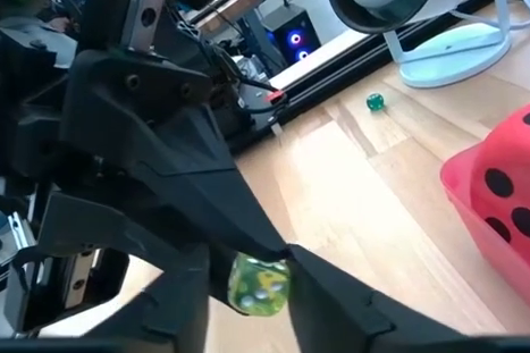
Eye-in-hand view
### Exceeds 0.037 meters in width: the green die at x=259, y=284?
no

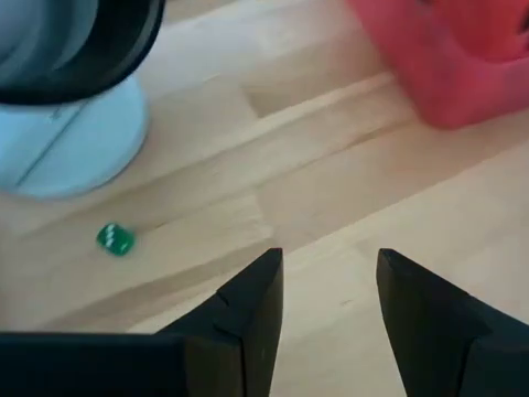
### Exceeds 0.03 meters in width: the tiny green die?
no

